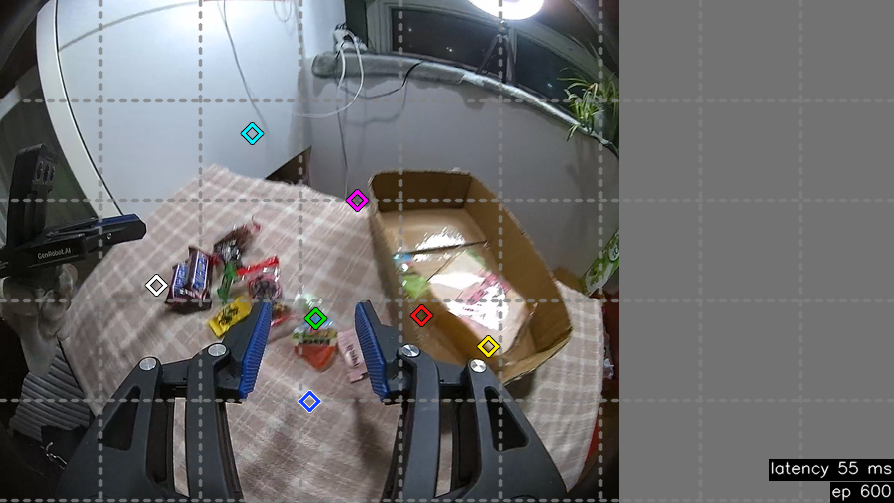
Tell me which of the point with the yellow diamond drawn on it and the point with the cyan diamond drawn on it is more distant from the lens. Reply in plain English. The point with the cyan diamond drawn on it, by depth.
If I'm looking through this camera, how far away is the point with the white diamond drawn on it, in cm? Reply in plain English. Approximately 26.3 centimeters.
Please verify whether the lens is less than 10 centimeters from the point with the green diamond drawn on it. No.
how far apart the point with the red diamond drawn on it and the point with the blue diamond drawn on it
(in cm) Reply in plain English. roughly 12.9 centimeters
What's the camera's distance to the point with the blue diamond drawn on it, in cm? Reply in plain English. Depth: 16.8 centimeters.
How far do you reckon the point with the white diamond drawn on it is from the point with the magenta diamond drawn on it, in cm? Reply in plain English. Roughly 70.4 centimeters.
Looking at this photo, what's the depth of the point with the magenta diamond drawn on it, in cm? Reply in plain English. That's 82.6 centimeters.
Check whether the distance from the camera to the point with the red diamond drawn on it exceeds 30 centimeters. No.
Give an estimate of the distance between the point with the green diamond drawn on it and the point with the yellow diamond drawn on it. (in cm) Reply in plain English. My estimate is 15.6 centimeters.
